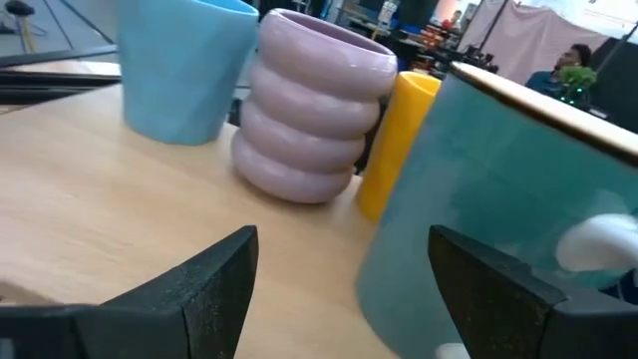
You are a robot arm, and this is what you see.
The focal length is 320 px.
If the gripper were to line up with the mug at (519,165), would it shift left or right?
right
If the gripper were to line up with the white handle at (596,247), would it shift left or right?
right
